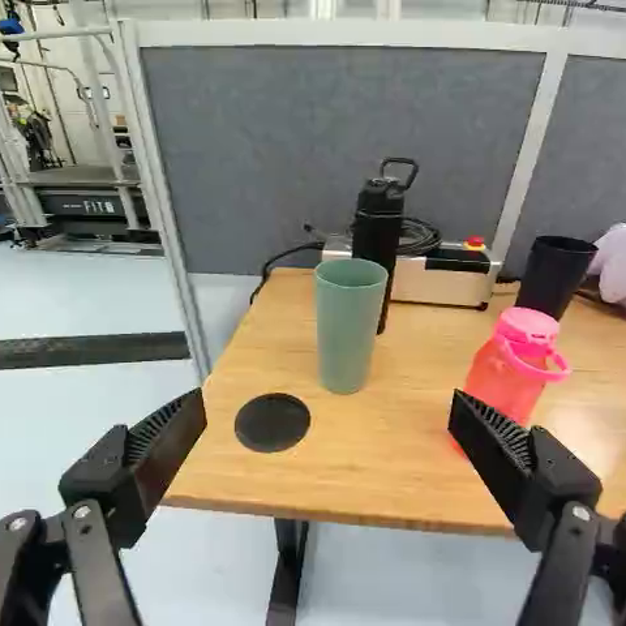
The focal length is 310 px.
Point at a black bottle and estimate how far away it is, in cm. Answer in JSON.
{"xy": [378, 249], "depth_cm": 47.2}
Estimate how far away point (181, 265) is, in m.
0.872
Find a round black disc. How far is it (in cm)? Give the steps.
Pixel: (274, 423)
Edges: (235, 423), (309, 423)
Size in pixels = 309 - 235 = 74 px
True size: about 9.1 cm
Depth = focal length * true size / size in pixels = 310 * 9.1 / 74 = 38.1 cm
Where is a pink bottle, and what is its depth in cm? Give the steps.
Pixel: (510, 373)
Edges: (486, 341), (554, 382)
Size in pixels = sqrt((554 - 486)^2 + (382 - 341)^2) = 79 px
True size: about 6.7 cm
Depth = focal length * true size / size in pixels = 310 * 6.7 / 79 = 26.3 cm
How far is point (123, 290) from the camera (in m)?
2.160
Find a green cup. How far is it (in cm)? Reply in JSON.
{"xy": [351, 329], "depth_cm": 36.7}
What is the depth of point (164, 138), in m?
0.721
